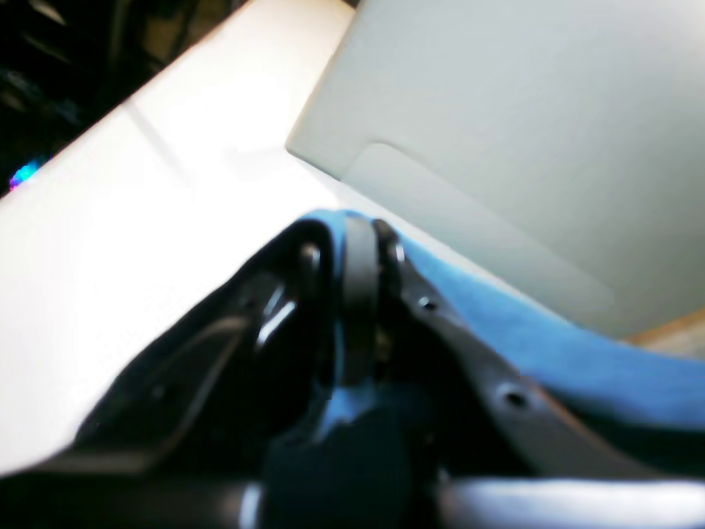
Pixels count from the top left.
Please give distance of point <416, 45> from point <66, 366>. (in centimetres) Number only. 50.4
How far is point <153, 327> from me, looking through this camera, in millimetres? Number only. 373
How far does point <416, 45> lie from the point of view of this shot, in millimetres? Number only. 495
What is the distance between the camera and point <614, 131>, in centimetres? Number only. 53.3
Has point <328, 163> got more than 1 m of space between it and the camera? No.
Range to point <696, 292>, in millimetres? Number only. 693
